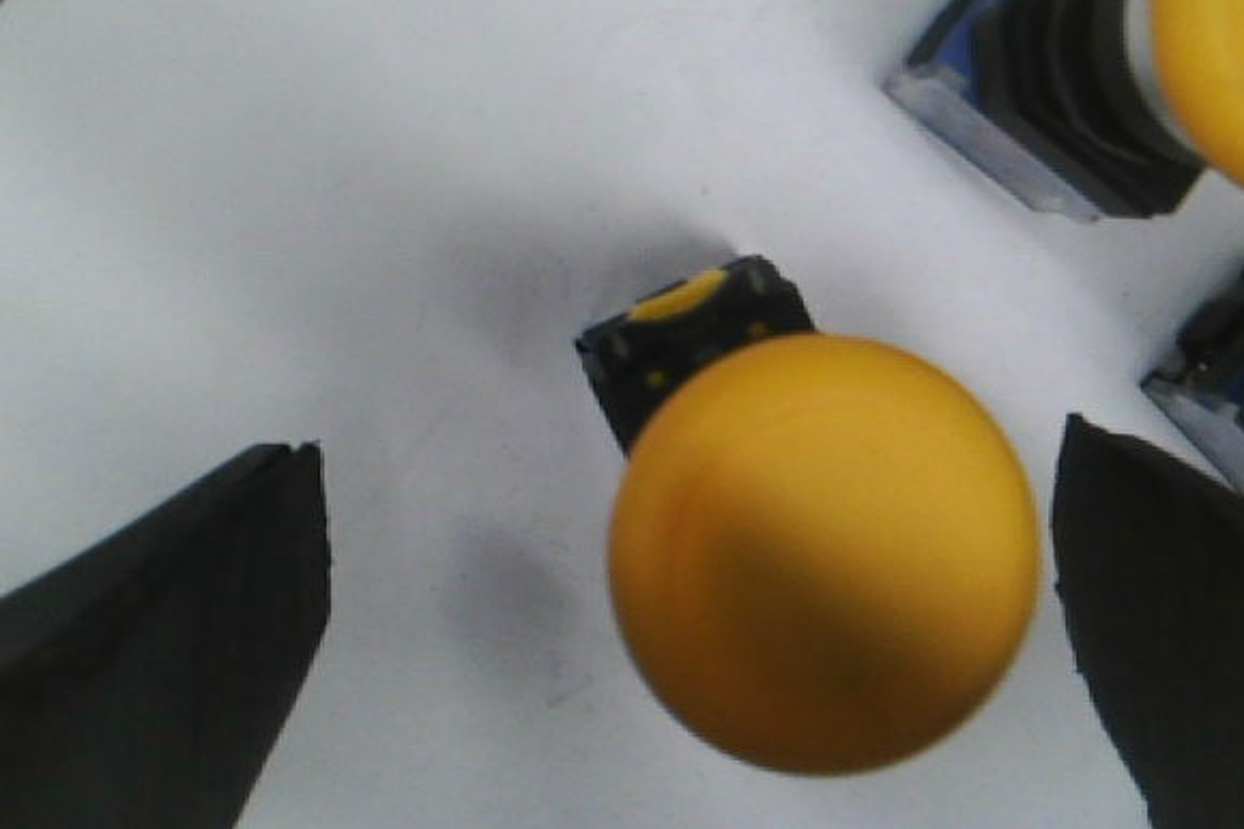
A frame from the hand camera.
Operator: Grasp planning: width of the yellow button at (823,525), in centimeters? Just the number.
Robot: 3.7
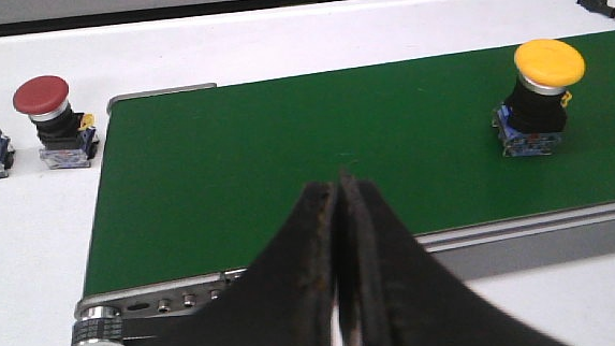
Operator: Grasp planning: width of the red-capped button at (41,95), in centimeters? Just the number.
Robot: 3.7
